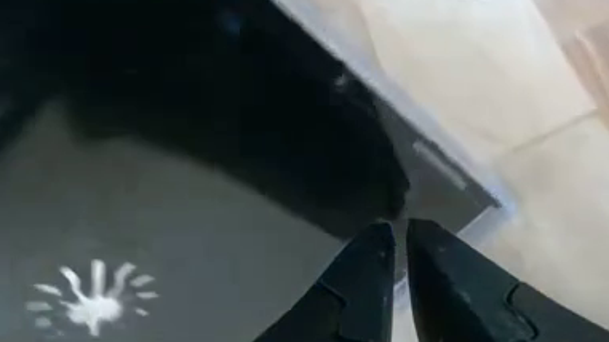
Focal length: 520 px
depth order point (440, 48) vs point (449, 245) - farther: point (440, 48)
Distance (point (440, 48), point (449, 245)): 0.080 metres
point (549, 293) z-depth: 0.111 metres
